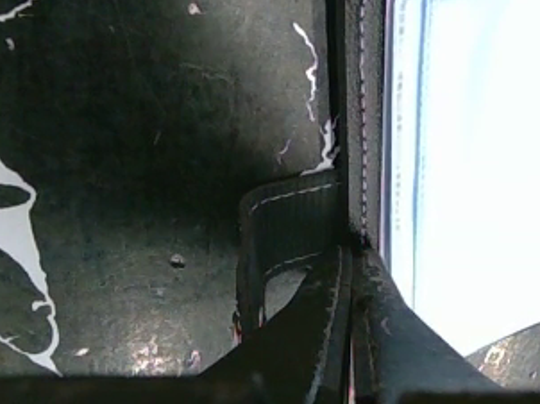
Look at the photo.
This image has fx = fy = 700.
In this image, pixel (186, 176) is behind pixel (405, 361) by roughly 0.045 m.
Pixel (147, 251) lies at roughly 0.135 m from the camera.
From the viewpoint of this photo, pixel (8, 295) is 0.130 m away.
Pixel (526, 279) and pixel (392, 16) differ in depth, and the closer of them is pixel (392, 16).
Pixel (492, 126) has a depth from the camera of 0.135 m.
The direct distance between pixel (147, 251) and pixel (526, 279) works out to 0.087 m.
